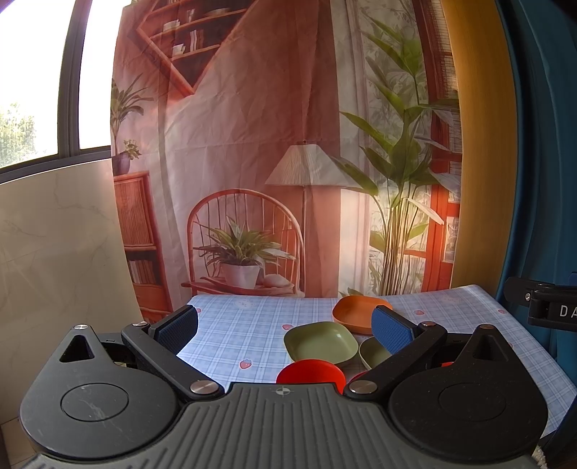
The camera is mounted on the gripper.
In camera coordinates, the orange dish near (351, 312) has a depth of 0.685 meters.
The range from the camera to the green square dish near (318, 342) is 0.572 meters.
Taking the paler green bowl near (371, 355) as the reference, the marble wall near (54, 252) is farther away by 0.299 meters.
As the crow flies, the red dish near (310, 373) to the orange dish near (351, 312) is 0.275 meters.
